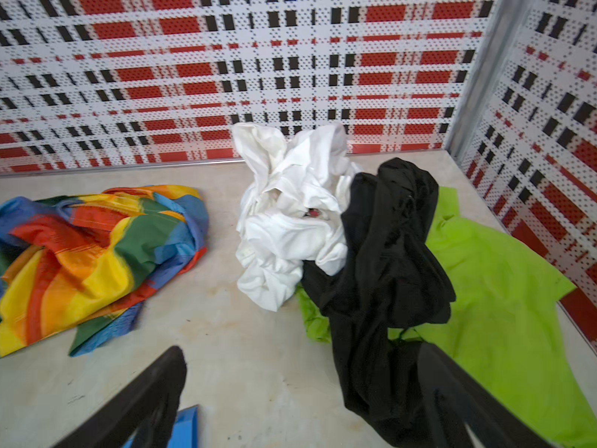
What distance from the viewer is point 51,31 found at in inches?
17.26

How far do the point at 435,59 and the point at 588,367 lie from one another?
49.1 centimetres

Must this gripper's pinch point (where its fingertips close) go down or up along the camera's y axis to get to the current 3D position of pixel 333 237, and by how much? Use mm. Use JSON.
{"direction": "up", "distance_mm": 36}

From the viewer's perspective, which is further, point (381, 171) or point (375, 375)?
point (381, 171)

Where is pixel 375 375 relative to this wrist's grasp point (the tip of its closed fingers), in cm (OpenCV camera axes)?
(6.7, 7.7, 12.7)

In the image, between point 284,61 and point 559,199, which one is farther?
point 284,61

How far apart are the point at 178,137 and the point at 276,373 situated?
529 mm

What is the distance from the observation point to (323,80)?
506mm

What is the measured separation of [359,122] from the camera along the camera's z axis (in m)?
0.56

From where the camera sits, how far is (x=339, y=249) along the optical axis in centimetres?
23.3

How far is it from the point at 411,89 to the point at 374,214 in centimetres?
41.4

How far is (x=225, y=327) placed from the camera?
33.4cm

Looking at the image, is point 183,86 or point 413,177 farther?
point 183,86

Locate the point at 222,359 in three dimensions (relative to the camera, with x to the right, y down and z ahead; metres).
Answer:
(-0.091, 0.153, 0.309)

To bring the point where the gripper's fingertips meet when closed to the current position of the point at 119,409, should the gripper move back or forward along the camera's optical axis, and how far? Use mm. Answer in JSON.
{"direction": "back", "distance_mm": 23}

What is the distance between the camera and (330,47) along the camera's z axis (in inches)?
18.23

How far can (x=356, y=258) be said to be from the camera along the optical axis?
0.23 meters

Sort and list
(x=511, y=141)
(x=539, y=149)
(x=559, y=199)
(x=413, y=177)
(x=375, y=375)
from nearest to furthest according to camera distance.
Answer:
1. (x=375, y=375)
2. (x=413, y=177)
3. (x=559, y=199)
4. (x=539, y=149)
5. (x=511, y=141)

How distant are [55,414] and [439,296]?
0.44 m

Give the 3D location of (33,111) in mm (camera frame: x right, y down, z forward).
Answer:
(-555, -221, 536)

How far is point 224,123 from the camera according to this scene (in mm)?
573

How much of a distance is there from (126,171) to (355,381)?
23.83 inches

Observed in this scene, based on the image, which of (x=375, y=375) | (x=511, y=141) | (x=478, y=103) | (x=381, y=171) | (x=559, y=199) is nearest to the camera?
(x=375, y=375)

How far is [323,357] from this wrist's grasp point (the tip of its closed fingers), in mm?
231

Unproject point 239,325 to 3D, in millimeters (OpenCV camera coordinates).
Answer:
(-76, 125, 334)

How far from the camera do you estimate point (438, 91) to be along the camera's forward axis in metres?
0.51

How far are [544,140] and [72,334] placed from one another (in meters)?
0.73
